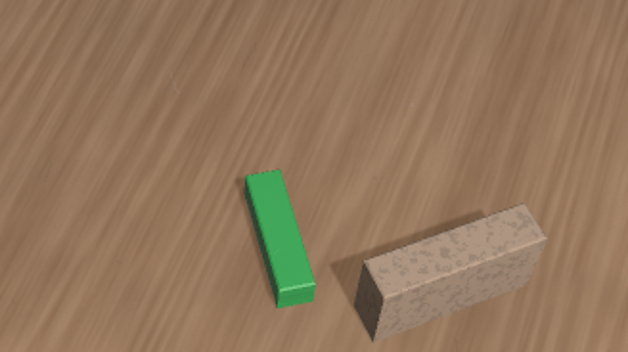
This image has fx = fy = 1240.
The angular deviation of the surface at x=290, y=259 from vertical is 90°.
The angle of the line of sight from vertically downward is 35°.
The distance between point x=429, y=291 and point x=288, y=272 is 57 millimetres.
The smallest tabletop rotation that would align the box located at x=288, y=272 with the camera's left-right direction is 75°.
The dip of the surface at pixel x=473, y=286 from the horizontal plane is 90°.
